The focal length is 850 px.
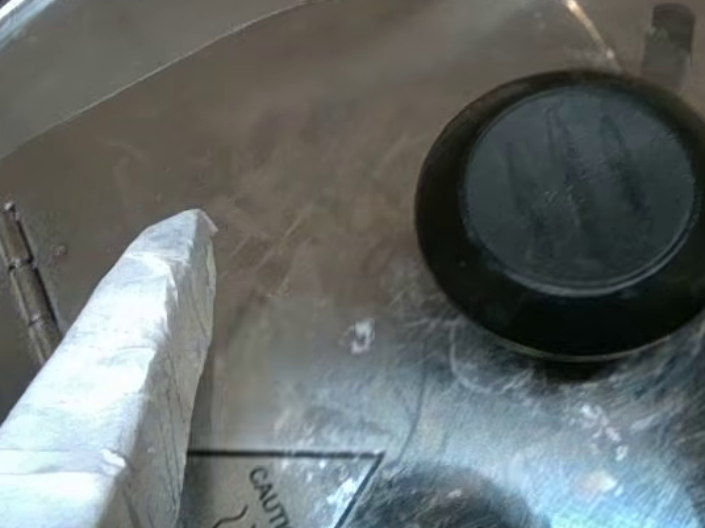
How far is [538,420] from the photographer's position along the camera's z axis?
12.1cm

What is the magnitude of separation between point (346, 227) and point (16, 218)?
58 millimetres

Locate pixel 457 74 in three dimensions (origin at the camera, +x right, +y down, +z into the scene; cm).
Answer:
(1.8, -3.3, 14.8)

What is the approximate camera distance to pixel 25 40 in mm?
170

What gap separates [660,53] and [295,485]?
94mm

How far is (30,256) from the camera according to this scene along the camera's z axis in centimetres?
14.1

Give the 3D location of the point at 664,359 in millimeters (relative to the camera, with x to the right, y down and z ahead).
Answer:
(41, 12, 108)

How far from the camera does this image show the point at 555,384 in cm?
12.2

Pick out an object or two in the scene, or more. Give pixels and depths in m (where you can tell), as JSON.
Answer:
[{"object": "matt black plastic knob", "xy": [576, 202]}, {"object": "stainless lid", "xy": [370, 226], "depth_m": 0.138}]

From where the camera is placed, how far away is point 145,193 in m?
0.125

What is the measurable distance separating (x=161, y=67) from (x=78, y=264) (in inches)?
1.90

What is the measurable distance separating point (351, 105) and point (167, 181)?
0.122 ft

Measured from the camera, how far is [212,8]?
164mm

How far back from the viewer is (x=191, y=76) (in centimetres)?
15.3

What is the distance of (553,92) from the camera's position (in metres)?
0.116

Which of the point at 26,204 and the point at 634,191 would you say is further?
the point at 26,204
